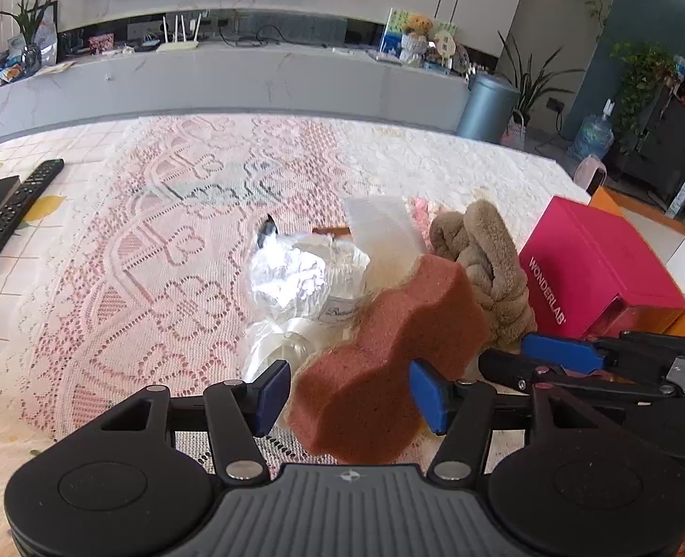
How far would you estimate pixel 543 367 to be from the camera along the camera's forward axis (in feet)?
0.481

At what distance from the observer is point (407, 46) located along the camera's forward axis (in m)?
1.547

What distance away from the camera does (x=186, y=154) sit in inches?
15.96

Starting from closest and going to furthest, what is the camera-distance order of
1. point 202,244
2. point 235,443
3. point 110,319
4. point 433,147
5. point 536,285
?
point 235,443 < point 110,319 < point 536,285 < point 202,244 < point 433,147

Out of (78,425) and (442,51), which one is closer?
(78,425)

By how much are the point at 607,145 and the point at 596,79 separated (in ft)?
1.661

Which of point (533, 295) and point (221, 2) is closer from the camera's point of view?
point (533, 295)

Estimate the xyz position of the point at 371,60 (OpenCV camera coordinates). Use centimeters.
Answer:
(13.9, -108.1, 151.5)

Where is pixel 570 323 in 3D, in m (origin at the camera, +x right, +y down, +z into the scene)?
(0.171, 0.033, 0.226)

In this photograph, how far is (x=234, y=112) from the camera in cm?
154.4

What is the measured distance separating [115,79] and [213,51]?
51.0 cm

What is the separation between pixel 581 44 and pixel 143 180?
8.745ft

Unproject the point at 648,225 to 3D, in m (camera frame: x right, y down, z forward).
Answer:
(0.431, -0.076, 0.358)

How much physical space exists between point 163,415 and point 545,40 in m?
2.548

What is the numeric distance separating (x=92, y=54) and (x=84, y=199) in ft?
5.784

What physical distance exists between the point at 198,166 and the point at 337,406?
0.358m

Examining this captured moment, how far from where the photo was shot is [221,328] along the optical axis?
9.93 inches

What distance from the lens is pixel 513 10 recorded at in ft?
4.785

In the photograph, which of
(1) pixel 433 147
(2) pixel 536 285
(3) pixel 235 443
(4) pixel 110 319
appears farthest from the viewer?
(1) pixel 433 147

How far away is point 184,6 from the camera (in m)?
1.257

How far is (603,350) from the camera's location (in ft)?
0.513

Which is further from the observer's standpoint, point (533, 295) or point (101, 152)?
point (101, 152)

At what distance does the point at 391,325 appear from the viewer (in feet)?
0.507
